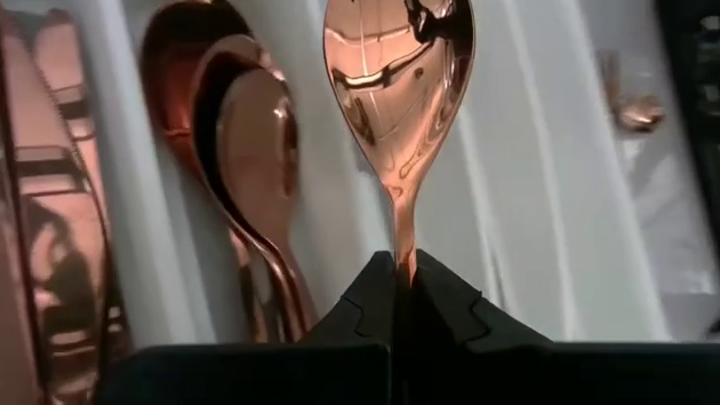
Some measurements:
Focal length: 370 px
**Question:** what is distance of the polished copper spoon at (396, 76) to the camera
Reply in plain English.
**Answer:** Looking through the camera, the polished copper spoon at (396, 76) is about 97 mm away.

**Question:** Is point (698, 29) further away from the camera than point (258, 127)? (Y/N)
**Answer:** Y

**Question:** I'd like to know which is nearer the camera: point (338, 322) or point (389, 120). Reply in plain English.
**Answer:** Comparing how far point (338, 322) and point (389, 120) are from the camera, the nearer is point (338, 322).

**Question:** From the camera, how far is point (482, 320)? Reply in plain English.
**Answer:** In camera coordinates, point (482, 320) has a depth of 65 mm.

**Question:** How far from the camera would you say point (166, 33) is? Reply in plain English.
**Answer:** The distance from the camera to point (166, 33) comes out to 115 mm.

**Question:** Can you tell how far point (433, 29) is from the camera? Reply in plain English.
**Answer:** The distance from the camera to point (433, 29) is 96 mm.

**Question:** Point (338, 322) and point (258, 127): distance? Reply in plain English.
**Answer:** Straight-line distance, point (338, 322) to point (258, 127): 84 mm.

